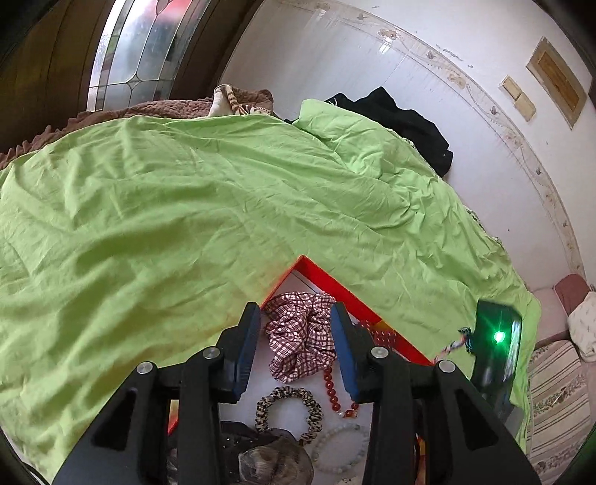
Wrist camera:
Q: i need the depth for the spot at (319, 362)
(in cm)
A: 17.7 cm.
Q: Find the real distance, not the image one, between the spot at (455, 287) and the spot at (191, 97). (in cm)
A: 114.2 cm.
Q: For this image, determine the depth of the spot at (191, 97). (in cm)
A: 72.7 cm.
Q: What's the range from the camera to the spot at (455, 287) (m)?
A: 0.474 m.
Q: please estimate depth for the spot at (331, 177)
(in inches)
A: 16.5 in.
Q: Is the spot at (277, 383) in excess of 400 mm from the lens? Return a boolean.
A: False
